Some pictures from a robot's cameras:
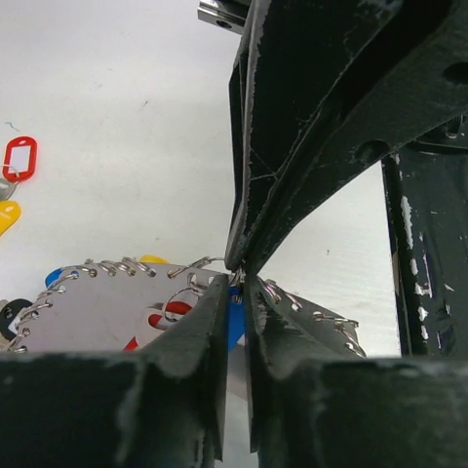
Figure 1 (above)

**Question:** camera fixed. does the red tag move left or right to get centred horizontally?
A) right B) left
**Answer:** A

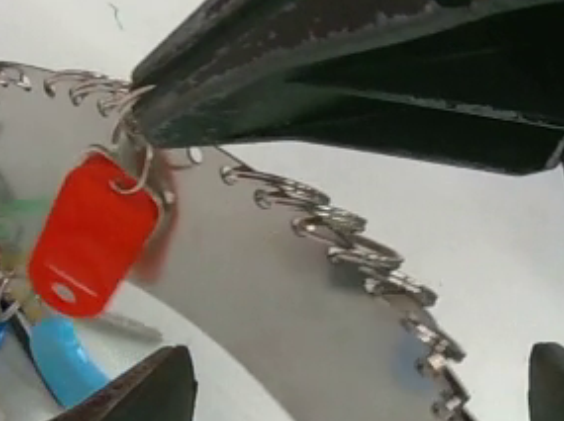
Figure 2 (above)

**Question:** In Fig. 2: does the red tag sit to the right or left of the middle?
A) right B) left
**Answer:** B

